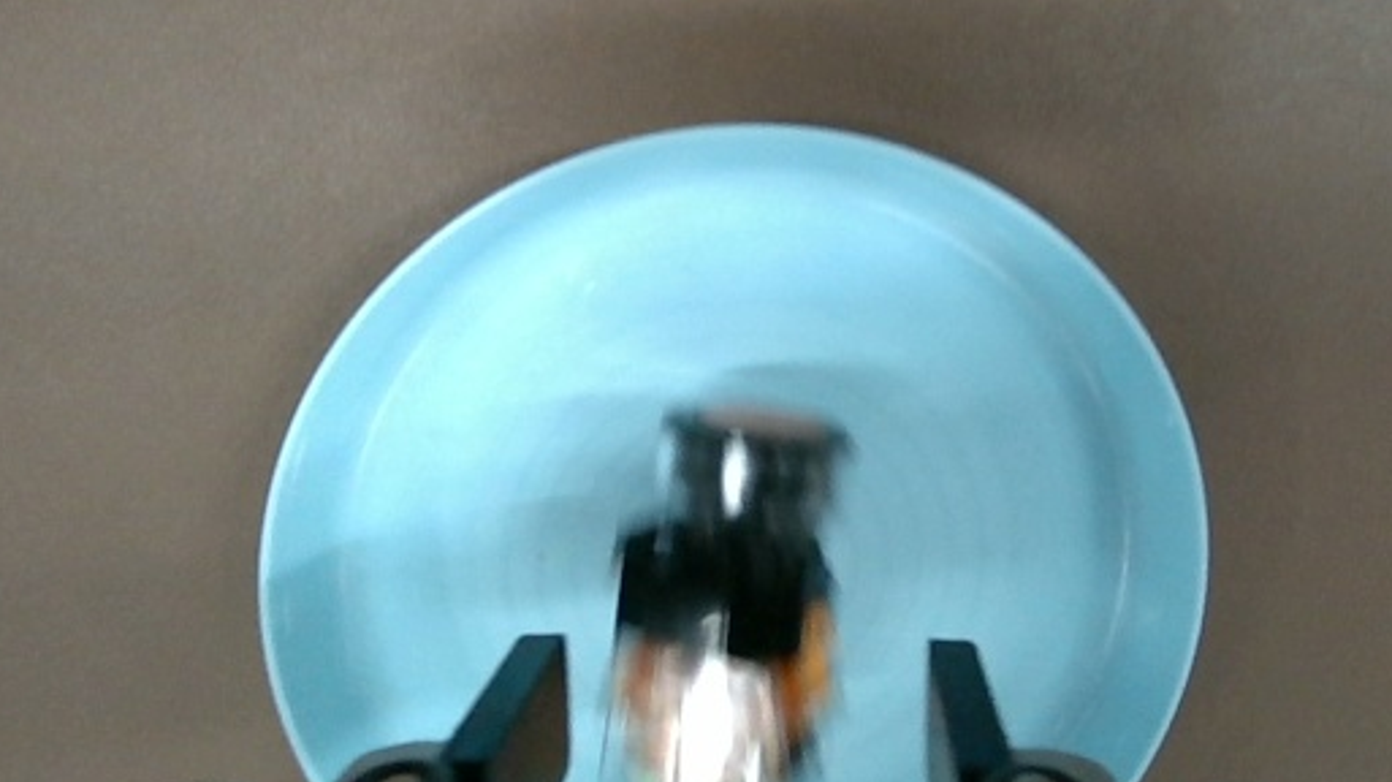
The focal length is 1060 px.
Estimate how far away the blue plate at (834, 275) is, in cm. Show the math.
Actual span ~ 18.5 cm
Edge pixels: (264, 547), (1206, 547)
Span in pixels = 1206 - 264 = 942 px
Distance from the camera = focal length * actual span / span in pixels = 1060 * 18.5 / 942 = 20.8 cm
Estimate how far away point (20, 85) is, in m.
0.190
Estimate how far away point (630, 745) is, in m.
0.214
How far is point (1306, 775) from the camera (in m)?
0.252
